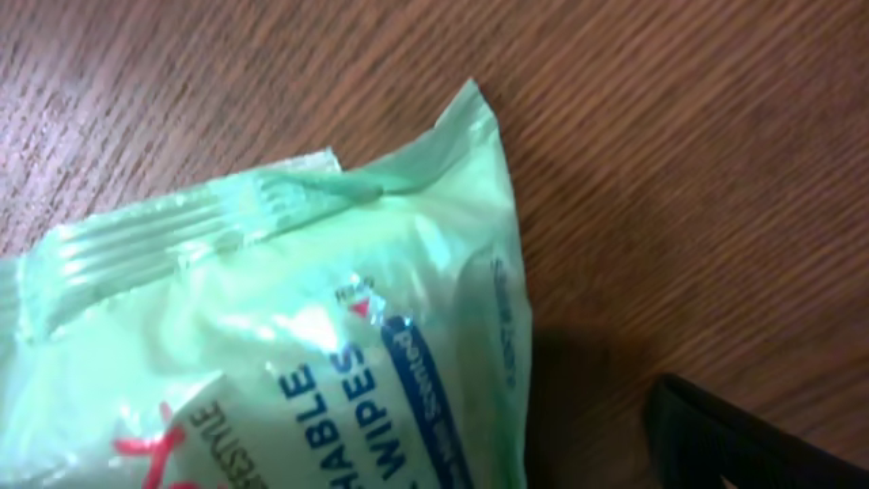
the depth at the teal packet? 52 mm
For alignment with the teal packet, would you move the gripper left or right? left
